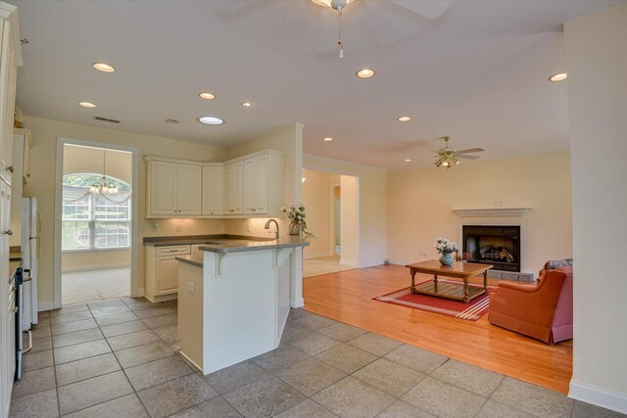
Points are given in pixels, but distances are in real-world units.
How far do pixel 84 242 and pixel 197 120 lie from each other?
18.3ft

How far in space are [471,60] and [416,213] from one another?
6.00 meters

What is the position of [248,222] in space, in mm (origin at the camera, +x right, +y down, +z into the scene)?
(-1153, 243, 5500)

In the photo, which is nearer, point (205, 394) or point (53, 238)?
point (205, 394)

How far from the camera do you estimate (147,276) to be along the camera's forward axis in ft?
16.3

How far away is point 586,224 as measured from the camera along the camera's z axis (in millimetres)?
2078

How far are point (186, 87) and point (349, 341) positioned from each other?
10.4 feet

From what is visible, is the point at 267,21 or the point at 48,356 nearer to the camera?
the point at 267,21

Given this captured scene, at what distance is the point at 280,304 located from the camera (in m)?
3.36

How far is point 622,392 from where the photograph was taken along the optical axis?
6.47ft

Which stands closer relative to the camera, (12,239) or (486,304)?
(12,239)

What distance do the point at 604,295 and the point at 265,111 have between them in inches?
143

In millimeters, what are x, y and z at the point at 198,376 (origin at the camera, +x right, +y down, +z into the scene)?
(-930, 1353, 2510)

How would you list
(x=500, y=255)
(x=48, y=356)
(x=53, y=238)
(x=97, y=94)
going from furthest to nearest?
(x=500, y=255)
(x=53, y=238)
(x=97, y=94)
(x=48, y=356)

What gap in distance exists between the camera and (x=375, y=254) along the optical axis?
28.0ft

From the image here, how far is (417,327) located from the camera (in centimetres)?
368

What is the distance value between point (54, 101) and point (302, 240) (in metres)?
3.32

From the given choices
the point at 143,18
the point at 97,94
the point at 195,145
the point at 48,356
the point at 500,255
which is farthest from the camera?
the point at 500,255

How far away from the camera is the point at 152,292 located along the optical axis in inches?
186

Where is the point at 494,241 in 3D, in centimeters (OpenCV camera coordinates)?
(423, 76, 727)

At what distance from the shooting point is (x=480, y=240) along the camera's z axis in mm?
7457

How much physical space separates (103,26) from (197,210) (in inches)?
139

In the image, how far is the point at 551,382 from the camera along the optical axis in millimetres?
2422
